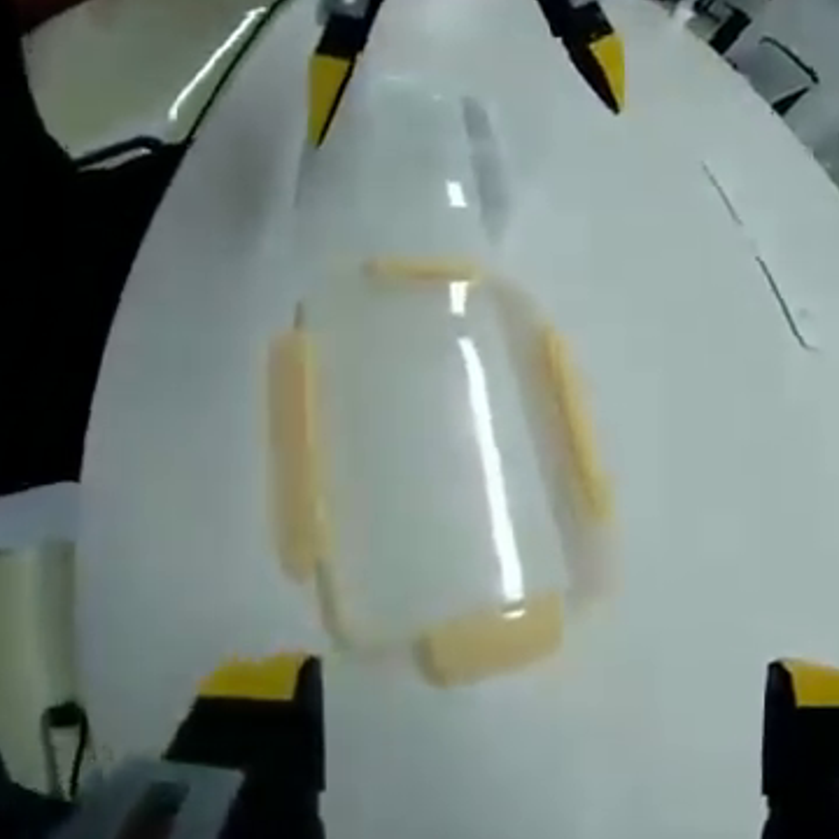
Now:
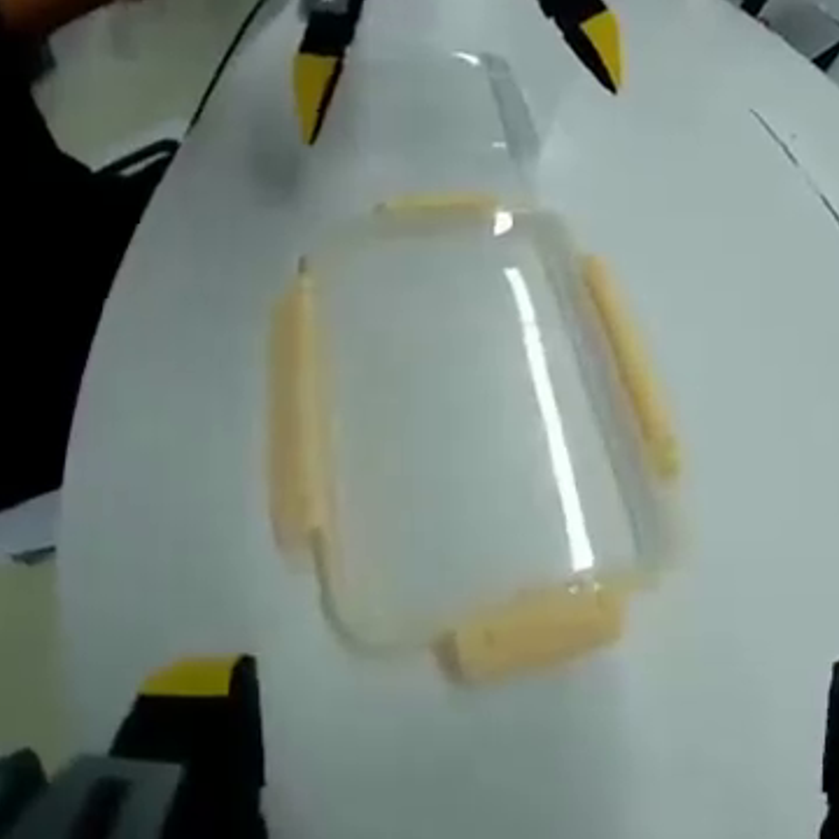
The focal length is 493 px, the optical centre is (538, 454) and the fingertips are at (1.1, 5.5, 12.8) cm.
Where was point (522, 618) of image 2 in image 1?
[484, 629]
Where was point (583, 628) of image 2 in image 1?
[535, 639]
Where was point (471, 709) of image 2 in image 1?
[444, 704]
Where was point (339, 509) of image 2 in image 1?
[335, 536]
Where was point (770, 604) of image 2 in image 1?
[683, 625]
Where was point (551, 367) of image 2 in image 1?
[499, 426]
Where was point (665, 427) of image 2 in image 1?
[601, 474]
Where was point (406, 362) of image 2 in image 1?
[386, 417]
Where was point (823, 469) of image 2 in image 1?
[734, 513]
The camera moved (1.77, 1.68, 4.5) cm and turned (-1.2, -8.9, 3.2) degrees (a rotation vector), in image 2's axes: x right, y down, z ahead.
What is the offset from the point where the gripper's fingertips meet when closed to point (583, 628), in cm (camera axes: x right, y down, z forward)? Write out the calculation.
Same point in image 1: (535, 639)
Lens distortion: too large to triangulate
Depth by eye ≈ 17.5 cm
Right of the camera ≈ 1.7 cm
Down from the camera ≈ 6.5 cm
Offset = (right, down, depth) - fingertips = (1.7, 6.5, 17.5) - (1.1, 5.5, 12.8) = (0.6, 1.0, 4.7) cm
Is that point where the fingertips would close? no
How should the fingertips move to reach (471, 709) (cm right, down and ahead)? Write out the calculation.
Same point in image 1: (444, 704)
Lens distortion: too large to triangulate
Depth by eye ≈ 15.5 cm
Right of the camera ≈ -2.3 cm
Down from the camera ≈ 9.0 cm
Offset = (right, down, depth) - fingertips = (-2.3, 9.0, 15.5) - (1.1, 5.5, 12.8) = (-3.4, 3.5, 2.7) cm
Is that point where the fingertips would close? no
